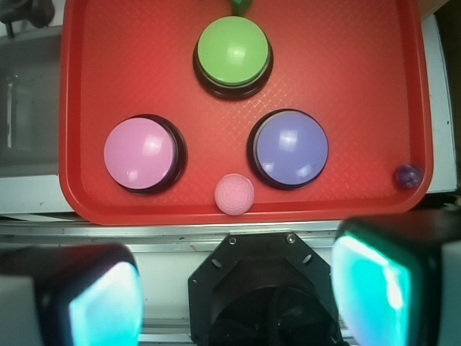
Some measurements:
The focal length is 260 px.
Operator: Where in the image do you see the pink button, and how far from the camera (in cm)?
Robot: 141,153, 25 cm
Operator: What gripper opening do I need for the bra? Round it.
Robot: bra not visible
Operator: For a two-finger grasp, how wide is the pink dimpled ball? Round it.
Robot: 4 cm
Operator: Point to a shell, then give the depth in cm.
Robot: no shell in this image
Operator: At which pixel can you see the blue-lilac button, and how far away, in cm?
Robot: 288,148, 26 cm
